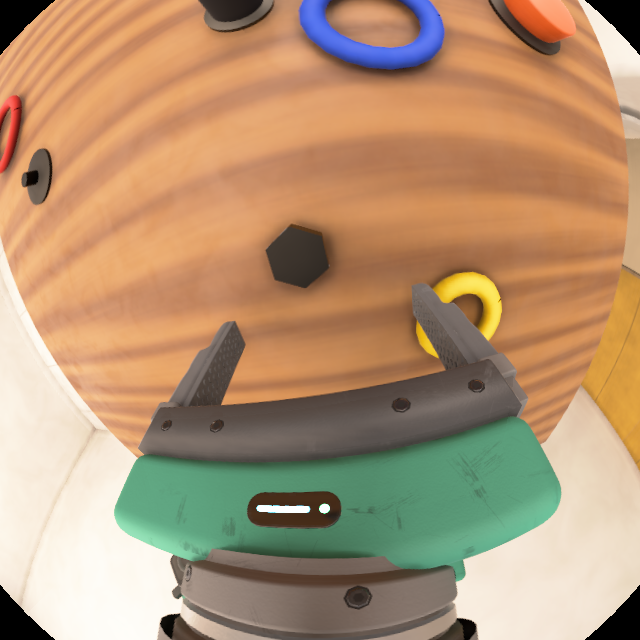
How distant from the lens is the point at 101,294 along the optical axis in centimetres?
17.2

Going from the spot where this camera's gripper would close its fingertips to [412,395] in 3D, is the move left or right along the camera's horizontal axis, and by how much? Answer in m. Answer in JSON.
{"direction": "right", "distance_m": 0.021}

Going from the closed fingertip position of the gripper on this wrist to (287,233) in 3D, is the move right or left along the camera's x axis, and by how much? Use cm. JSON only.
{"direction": "left", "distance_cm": 2.1}

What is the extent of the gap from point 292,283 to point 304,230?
3.4 centimetres

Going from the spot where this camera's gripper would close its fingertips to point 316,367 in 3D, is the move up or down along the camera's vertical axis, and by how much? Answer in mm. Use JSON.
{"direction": "down", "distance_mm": 41}

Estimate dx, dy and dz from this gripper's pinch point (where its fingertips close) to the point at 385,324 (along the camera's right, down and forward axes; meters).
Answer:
(0.047, 0.005, 0.030)

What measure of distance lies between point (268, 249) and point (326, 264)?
1.41 inches

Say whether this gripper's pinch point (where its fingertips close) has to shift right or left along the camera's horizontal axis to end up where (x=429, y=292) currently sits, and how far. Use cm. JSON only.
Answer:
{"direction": "right", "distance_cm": 5.7}

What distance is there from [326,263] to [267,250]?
36 mm

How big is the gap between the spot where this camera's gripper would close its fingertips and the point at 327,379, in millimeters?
79

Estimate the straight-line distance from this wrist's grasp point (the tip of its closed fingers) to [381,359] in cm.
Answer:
7.6

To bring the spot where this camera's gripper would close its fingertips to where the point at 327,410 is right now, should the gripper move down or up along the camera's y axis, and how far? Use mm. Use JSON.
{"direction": "down", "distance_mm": 25}

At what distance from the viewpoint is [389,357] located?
19.8 centimetres

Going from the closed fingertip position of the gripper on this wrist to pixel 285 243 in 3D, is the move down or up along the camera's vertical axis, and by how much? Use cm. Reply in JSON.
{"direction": "up", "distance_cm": 4.3}

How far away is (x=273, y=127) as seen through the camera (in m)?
0.116

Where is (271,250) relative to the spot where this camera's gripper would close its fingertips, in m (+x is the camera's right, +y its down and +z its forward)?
(-0.031, -0.039, -0.009)

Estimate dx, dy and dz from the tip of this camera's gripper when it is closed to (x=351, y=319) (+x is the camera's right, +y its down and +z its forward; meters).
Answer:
(0.021, 0.002, 0.028)

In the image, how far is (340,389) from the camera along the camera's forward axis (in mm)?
217

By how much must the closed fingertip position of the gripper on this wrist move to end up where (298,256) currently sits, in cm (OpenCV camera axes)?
(-1.5, -3.6, -0.8)

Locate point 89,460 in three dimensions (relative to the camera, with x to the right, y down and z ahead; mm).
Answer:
(-2295, 1399, 1442)
